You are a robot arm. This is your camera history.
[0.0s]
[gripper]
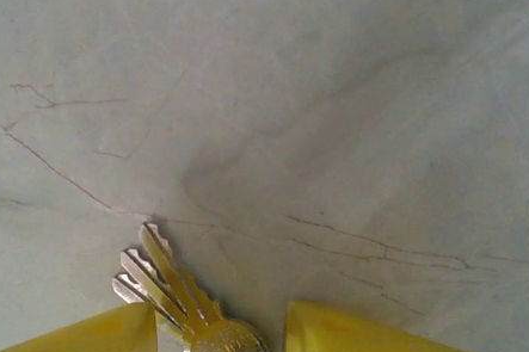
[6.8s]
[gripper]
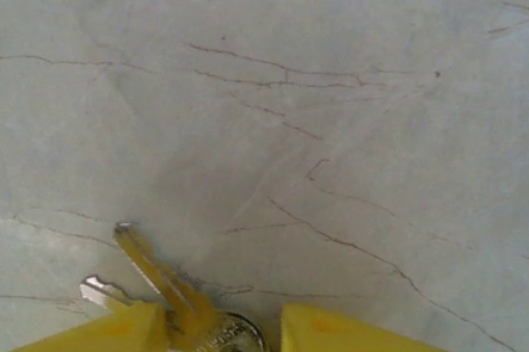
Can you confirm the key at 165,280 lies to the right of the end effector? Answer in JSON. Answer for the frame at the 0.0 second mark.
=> {"estimate": false}
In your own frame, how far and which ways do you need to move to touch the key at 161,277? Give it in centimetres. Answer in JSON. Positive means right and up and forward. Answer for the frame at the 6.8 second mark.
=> {"right_cm": -1.2, "up_cm": 0.9, "forward_cm": 0.4}
